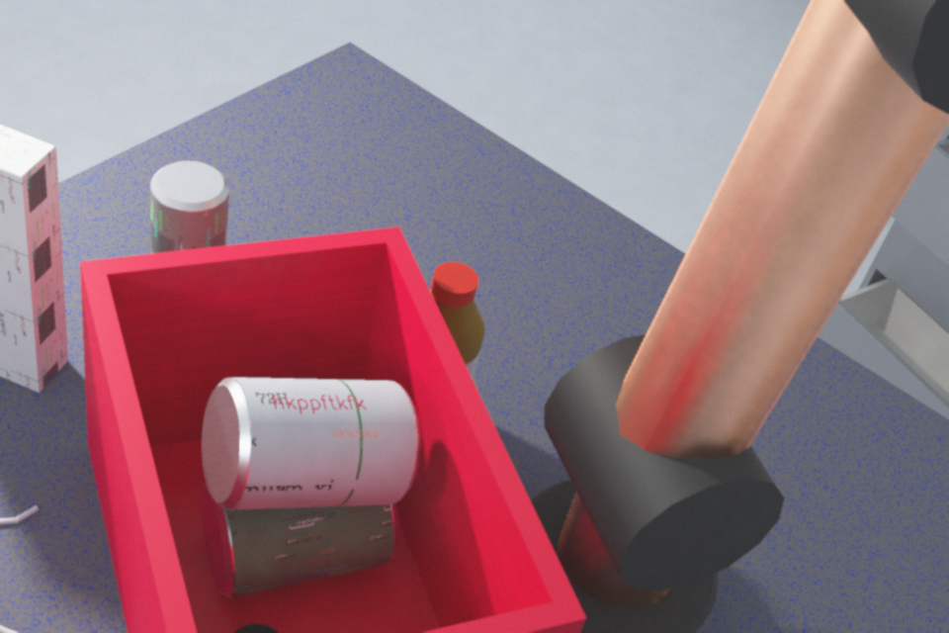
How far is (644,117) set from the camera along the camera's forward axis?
284.9 cm

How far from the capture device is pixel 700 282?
26.06 inches

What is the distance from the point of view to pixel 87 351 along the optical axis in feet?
2.59

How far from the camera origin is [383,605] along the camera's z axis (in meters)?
0.83

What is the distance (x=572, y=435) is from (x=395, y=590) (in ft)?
0.55

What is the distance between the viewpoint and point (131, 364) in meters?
0.82

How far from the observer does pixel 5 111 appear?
2.47 metres

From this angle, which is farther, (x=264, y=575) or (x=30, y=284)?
(x=30, y=284)

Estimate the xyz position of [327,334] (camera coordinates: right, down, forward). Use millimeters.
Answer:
(-98, 12, 864)

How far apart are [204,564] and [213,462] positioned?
0.12m

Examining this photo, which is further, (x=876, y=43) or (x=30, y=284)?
(x=30, y=284)

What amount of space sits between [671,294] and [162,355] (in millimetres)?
334

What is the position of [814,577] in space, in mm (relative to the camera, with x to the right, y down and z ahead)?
(239, 184, 909)

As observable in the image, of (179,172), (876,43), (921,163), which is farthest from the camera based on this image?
(179,172)

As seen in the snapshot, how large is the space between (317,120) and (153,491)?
0.59 metres

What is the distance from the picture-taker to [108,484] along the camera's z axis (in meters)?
0.78

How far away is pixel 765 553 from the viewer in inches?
36.08

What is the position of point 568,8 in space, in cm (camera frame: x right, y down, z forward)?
(22.9, -74.6, 312.6)

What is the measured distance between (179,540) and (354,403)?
0.596 feet

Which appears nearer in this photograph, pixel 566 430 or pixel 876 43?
pixel 876 43

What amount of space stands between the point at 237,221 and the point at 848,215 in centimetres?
59.4

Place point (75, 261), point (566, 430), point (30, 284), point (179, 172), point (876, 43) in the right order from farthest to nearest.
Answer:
point (75, 261) → point (179, 172) → point (30, 284) → point (566, 430) → point (876, 43)

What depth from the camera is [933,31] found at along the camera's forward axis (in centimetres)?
50.5
